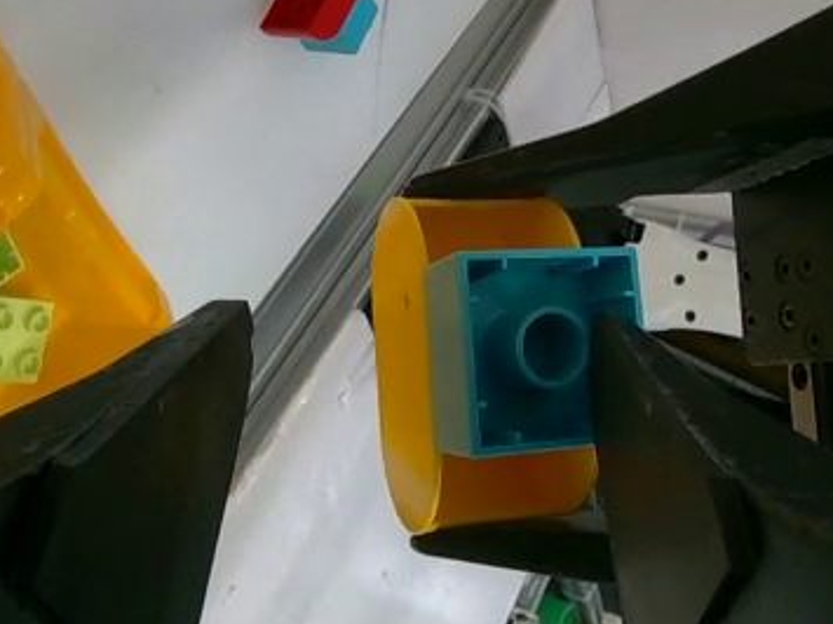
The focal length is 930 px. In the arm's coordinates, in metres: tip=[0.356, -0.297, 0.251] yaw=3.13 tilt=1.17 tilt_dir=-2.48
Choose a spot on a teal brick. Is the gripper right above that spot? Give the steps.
Teal brick: at (533, 350)
Spot straight below the gripper: (413, 327)
Gap right in the image ≈ 0.012 m
Gap up in the image ≈ -0.006 m
Image right, in the arm's axes = (cos(yaw), sin(yaw)) = (cos(3.13), sin(3.13)) = (-1.000, 0.012)
Image up, in the arm's axes = (-sin(yaw), cos(yaw)) = (-0.012, -1.000)
Move = gap right · image right + gap up · image up = 0.012 · (-1.000, 0.012) + (-0.006) · (-0.012, -1.000) = (-0.012, 0.006) m
New position = tip + move = (0.356, -0.297) + (-0.012, 0.006) = (0.344, -0.291) m
Distance to move = √((-0.012)² + 0.006²) = 0.013 m
Lined up (within 0.02 m)? 0.013 < 0.02, so yes
